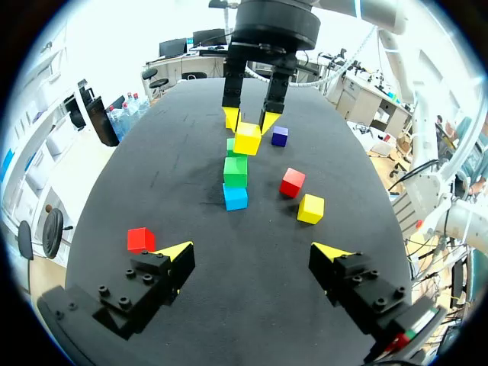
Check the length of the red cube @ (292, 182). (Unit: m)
Maybe 0.043 metres.
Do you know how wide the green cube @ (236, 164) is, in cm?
Roughly 2.9 centimetres.
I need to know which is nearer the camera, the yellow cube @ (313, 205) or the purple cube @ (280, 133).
The nearer one is the yellow cube.
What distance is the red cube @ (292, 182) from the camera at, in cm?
Depth: 23.5 centimetres.
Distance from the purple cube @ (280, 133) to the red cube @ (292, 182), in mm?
I get 127 millimetres.
